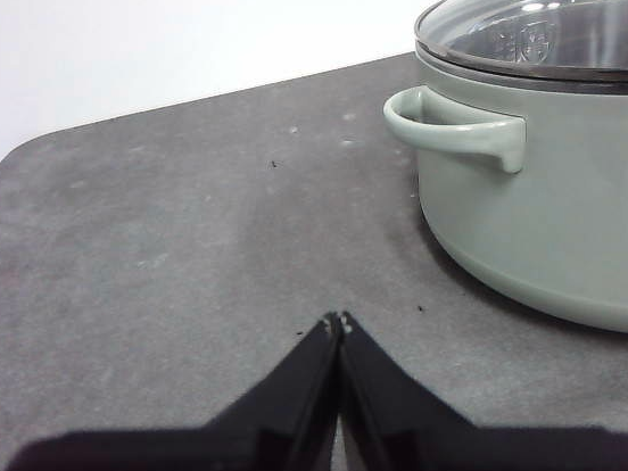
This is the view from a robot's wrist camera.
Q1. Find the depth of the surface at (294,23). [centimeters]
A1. 72.0cm

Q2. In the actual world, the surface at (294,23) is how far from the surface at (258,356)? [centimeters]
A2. 55.9cm

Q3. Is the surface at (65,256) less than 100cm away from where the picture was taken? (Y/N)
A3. Y

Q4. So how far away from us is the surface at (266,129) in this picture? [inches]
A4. 23.7in

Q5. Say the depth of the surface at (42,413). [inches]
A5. 11.6in

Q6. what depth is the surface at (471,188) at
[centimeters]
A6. 25.1cm

